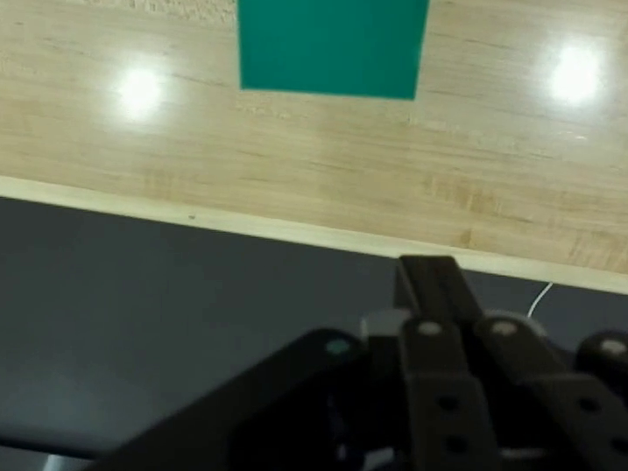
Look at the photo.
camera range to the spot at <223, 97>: 39.7 cm
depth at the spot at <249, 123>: 40.6 cm
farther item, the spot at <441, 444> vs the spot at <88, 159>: the spot at <88, 159>
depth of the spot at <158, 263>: 171.9 cm
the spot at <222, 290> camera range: 175.0 cm
